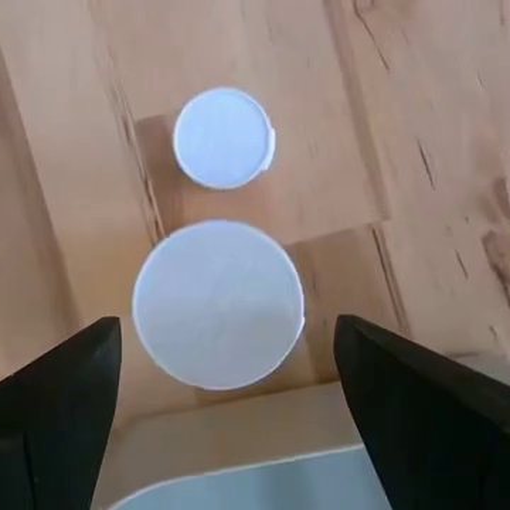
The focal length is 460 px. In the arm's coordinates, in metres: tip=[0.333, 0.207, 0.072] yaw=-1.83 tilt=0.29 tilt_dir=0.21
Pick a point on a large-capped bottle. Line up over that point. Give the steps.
Large-capped bottle: at (217, 303)
Where the gripper would land: (236, 322)
Error right in the picture ≈ -0.005 m
Error up in the picture ≈ 0.004 m
Picture right, in the arm's axes = (cos(yaw), sin(yaw)) = (cos(-1.83), sin(-1.83)) = (-0.256, -0.967)
Picture up, in the arm's axes = (-sin(yaw), cos(yaw)) = (0.967, -0.256)
Move = error right × picture right + error up × picture up = -0.005 × (-0.256, -0.967) + 0.004 × (0.967, -0.256) = (0.005, 0.004) m
Goal = tip + move = (0.333, 0.207) + (0.005, 0.004) = (0.338, 0.211) m
Length of the move = √(0.005² + 0.004²) = 0.006 m
Lined up before moving (within 0.02 m)? 0.006 < 0.02, so yes
